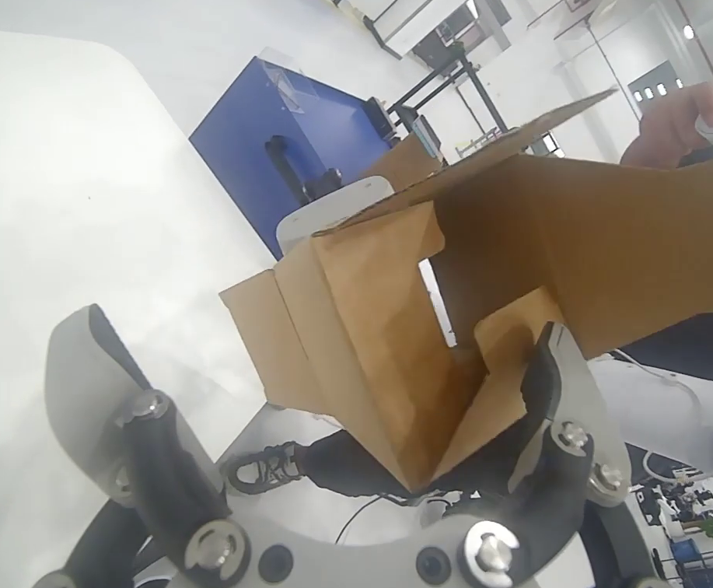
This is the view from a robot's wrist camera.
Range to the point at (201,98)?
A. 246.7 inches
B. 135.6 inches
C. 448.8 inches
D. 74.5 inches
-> D
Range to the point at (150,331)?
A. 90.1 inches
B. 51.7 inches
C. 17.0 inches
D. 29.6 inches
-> C
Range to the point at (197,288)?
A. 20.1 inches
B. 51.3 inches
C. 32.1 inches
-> A
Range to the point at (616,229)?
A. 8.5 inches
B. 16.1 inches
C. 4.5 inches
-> C
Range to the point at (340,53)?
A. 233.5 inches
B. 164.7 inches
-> B
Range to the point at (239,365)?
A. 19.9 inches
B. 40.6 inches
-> A
